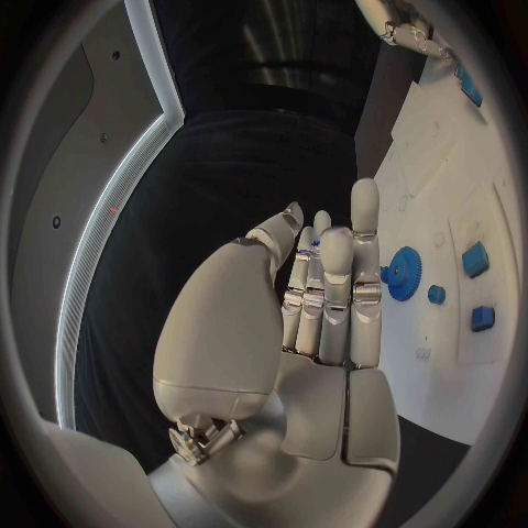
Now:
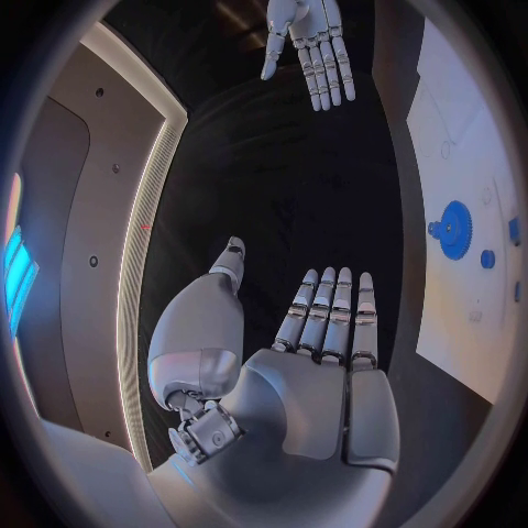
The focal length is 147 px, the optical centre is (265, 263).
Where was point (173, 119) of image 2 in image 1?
[170, 116]
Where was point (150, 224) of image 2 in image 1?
[119, 209]
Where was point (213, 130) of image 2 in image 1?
[203, 142]
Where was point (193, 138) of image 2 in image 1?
[182, 142]
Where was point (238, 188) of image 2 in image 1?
[211, 204]
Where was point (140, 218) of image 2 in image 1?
[111, 199]
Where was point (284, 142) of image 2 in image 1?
[263, 175]
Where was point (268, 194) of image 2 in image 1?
[238, 218]
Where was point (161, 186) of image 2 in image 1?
[140, 176]
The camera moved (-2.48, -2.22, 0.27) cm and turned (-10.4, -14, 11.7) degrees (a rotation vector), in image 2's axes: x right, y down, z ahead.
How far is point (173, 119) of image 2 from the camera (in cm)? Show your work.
Same point in image 1: (170, 116)
Lens distortion: too large to triangulate
Depth by eye ≈ 104.1 cm
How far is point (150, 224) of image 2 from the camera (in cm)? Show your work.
Same point in image 1: (119, 209)
Lens distortion: too large to triangulate
Depth by eye ≈ 106.0 cm
